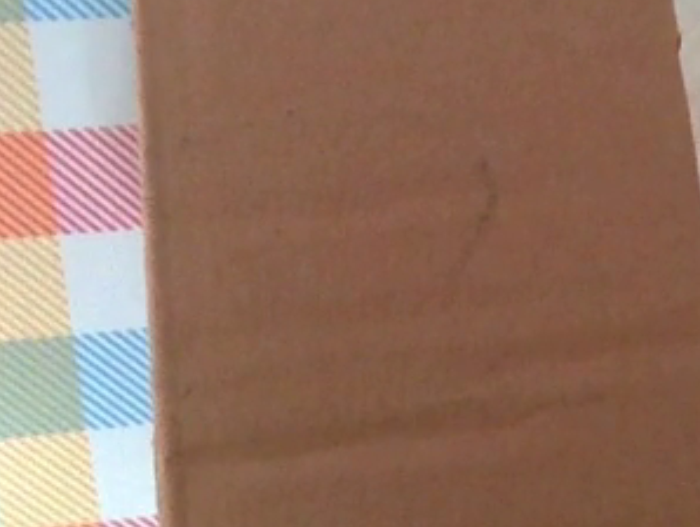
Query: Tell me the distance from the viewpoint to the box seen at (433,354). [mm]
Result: 66 mm
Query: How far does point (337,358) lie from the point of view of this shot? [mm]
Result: 67 mm
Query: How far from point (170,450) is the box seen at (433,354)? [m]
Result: 0.020 m
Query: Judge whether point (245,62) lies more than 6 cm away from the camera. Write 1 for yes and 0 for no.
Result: 1
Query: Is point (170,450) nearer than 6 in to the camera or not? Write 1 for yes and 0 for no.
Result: 1
